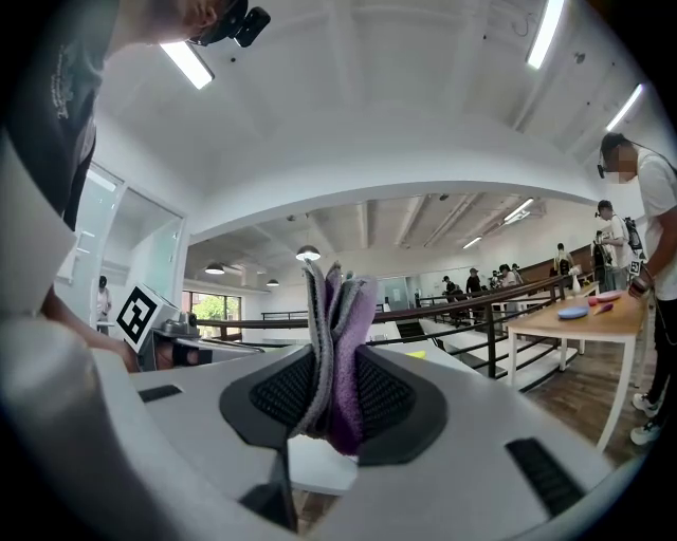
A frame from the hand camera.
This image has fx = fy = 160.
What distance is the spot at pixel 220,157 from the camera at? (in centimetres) 207.2 cm
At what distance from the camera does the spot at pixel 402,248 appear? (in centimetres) 648.5 cm
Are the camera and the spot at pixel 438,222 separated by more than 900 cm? no
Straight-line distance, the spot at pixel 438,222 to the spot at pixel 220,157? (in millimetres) 6356 mm
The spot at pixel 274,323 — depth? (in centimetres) 138.9 cm
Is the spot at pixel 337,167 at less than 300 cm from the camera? yes
